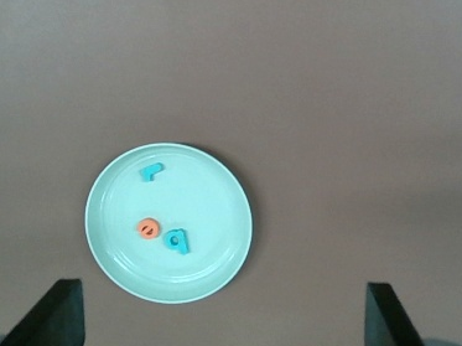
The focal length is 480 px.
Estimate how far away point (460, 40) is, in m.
0.550
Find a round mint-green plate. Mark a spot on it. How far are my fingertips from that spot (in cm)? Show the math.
Where the fingertips would meet: at (229, 293), depth ≈ 16.4 cm
Round mint-green plate: at (196, 196), depth ≈ 57.8 cm
Ahead = object depth - fingertip depth = 57.8 - 16.4 = 41.4 cm
Right of the fingertips ≈ -6.7 cm
Down from the fingertips ≈ 3.4 cm
Straight-line distance = √(ahead² + right² + down²) = √(41.4² + (-6.7)² + 3.4²) = 42.1 cm
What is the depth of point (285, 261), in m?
0.594
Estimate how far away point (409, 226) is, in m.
0.584
